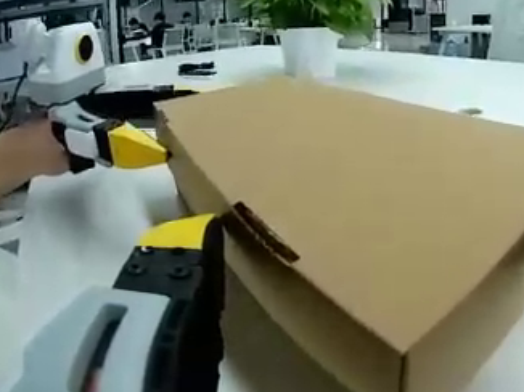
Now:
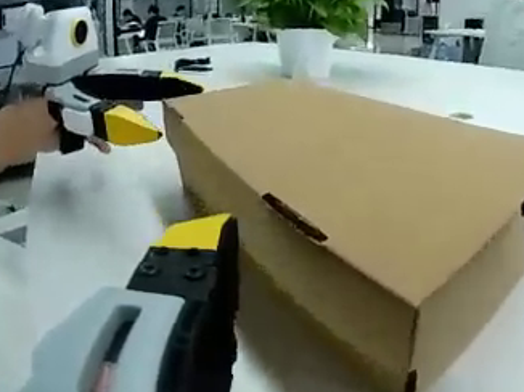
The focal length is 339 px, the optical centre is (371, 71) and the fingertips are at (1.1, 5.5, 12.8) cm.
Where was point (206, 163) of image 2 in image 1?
[188, 171]
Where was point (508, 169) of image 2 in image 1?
out of view
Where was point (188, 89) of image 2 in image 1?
[182, 92]
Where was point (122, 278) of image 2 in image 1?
[110, 279]
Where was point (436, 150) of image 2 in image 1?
[445, 149]
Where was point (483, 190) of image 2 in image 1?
[497, 192]
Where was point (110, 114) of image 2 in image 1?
[114, 134]
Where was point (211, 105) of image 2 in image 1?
[201, 106]
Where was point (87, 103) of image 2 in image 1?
[91, 123]
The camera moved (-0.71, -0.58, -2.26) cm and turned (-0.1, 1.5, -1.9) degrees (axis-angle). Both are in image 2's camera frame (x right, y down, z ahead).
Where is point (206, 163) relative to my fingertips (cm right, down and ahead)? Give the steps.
In image 1: (188, 171)
Lens distortion: too large to triangulate
Depth by eye: about 19.1 cm
Right of the camera: about -10.5 cm
Down from the camera: about 5.8 cm
From the fingertips = (right, down, depth) - fingertips = (-10.5, 5.8, 19.1) - (1.1, 5.5, 12.8) = (-11.6, 0.3, 6.3) cm
Would closing now pinch that exact spot? no
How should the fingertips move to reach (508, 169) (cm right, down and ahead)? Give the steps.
In image 1: out of view, so can't triangulate
Depth by eye: about 15.9 cm
Right of the camera: about 7.1 cm
Down from the camera: about 5.1 cm
From the fingertips = (right, down, depth) - fingertips = (7.1, 5.1, 15.9) - (1.1, 5.5, 12.8) = (6.0, -0.4, 3.1) cm
Would closing now pinch that exact spot? no
